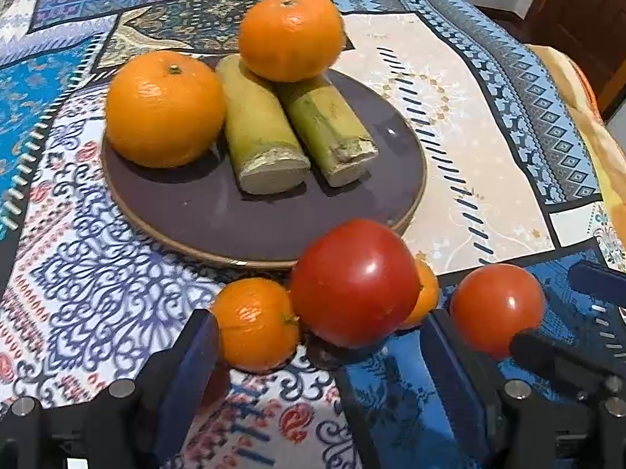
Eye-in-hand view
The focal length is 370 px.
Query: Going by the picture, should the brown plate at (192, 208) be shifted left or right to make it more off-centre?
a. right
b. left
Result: b
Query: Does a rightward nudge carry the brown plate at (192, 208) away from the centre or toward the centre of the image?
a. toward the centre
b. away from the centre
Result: a
